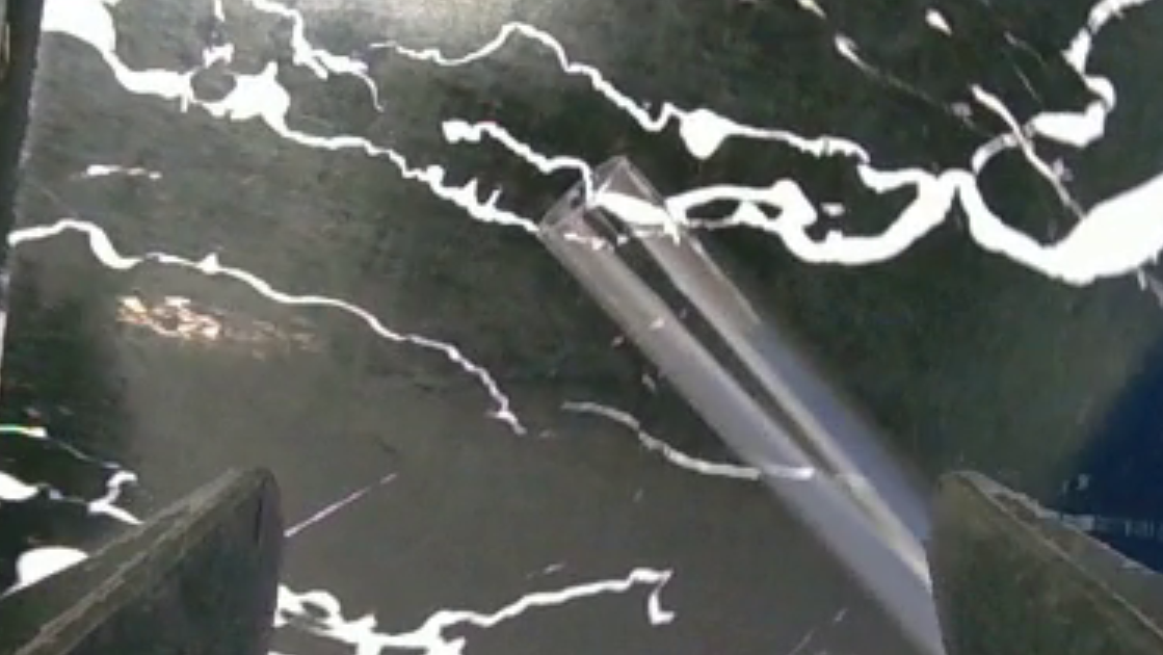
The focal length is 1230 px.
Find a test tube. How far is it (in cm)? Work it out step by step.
Position in the image: (612, 232)
Opposite edges: (734, 454), (821, 374)
Span in pixels = sqrt((821 - 734)**2 + (454 - 374)**2) = 118 px
Physical span ~ 2.0 cm
Distance = focal length * physical span / span in pixels = 1230 * 2.0 / 118 = 20.8 cm
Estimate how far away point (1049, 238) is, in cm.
19.8
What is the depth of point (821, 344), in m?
0.20
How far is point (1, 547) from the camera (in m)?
0.22
